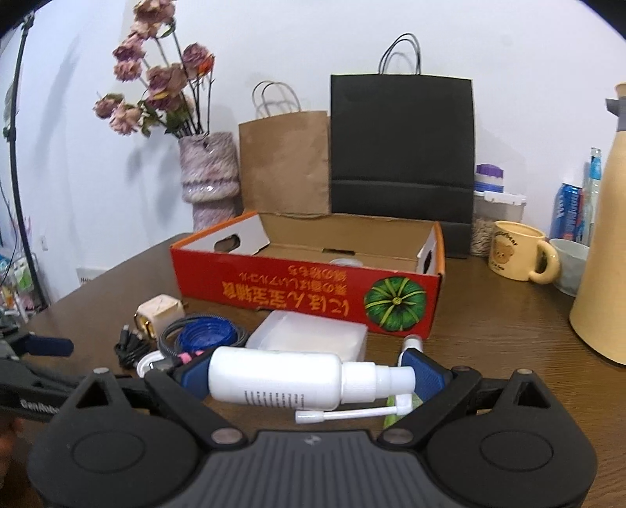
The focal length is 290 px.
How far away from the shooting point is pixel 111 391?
0.06m

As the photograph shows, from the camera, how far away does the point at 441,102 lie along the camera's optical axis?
1.257 ft

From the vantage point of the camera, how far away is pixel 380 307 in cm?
27.3

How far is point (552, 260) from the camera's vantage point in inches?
12.70

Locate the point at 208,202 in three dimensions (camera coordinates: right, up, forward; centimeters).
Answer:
(-22.4, 17.2, 57.6)

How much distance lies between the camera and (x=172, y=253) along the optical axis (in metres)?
0.35

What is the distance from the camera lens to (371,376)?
0.384 ft

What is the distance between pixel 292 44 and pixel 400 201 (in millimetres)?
439

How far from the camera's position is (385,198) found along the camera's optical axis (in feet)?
1.58

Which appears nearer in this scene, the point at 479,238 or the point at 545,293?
the point at 545,293

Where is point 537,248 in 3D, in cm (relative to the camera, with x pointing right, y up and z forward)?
(35.1, 5.4, 35.5)

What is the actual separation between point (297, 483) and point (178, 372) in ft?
0.23

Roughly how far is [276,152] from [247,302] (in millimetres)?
359

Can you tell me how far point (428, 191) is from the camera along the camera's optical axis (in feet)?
1.49

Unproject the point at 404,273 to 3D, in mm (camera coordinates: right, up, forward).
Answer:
(81, 8, 249)

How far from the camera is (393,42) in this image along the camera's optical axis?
1.426ft

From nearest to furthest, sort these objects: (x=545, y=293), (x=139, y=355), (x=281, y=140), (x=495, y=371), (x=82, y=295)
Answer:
(x=495, y=371) < (x=139, y=355) < (x=545, y=293) < (x=82, y=295) < (x=281, y=140)

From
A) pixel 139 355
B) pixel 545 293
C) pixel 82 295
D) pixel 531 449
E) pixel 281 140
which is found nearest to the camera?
pixel 531 449

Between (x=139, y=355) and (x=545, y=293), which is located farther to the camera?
(x=545, y=293)

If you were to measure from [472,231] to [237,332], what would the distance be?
425mm

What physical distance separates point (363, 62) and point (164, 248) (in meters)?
0.60

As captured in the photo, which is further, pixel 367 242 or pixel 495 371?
pixel 367 242

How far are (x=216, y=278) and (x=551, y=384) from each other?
1.246 feet
